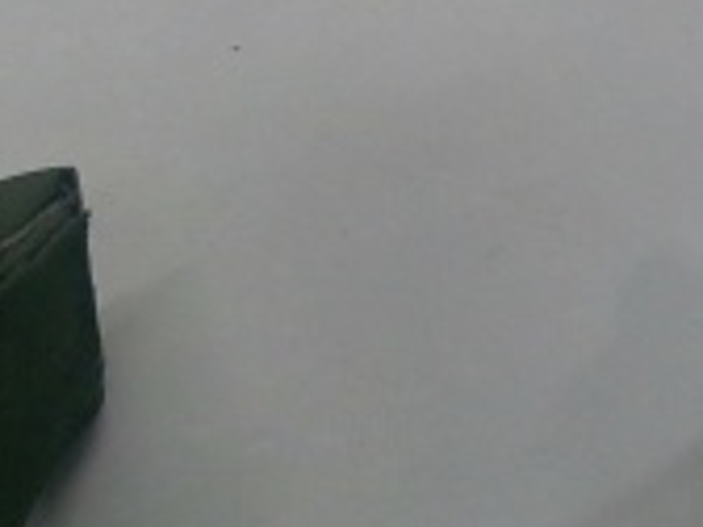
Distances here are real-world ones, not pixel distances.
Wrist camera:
The Euclidean distance from point (487,524) to point (315,39) measures 7 centimetres.
Checking point (110,520) against point (315,39), the one with less depth is point (110,520).
Between point (487,524) and point (102,152), the one that lies farther from the camera is point (102,152).
Point (659,332) is at a depth of 11 centimetres.
